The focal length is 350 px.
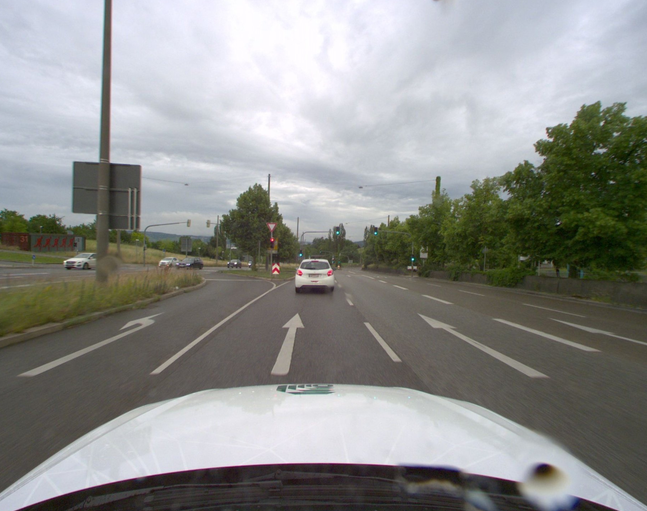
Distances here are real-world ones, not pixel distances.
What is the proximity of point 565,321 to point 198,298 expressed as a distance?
1129 centimetres

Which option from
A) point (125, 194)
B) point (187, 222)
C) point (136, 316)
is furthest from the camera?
point (187, 222)

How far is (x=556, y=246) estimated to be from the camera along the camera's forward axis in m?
18.7

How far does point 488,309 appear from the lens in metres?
10.8

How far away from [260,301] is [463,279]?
2205 cm

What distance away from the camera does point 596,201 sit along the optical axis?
17.2 meters

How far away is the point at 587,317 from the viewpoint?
1013 cm

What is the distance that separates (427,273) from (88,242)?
7252 cm

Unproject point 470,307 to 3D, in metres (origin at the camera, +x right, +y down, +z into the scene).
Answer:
(4.44, 1.57, 10.94)

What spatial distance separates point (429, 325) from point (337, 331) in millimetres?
2231

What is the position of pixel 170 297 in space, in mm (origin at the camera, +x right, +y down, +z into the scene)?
(-5769, 1544, 12606)

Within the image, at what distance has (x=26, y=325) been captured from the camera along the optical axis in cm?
637

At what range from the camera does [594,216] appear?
1601cm

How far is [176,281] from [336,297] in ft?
23.3

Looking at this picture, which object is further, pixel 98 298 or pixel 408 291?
pixel 408 291

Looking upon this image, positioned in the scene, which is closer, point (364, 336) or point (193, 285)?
point (364, 336)

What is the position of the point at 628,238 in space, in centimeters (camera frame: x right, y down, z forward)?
(1356, -74, 1652)

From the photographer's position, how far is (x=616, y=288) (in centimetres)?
1432

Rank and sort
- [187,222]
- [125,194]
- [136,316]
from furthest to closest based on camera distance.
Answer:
1. [187,222]
2. [125,194]
3. [136,316]

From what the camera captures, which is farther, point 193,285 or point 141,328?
point 193,285

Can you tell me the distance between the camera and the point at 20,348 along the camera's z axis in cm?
580

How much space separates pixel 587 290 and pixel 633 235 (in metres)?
3.43

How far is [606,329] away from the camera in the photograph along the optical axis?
8350 millimetres
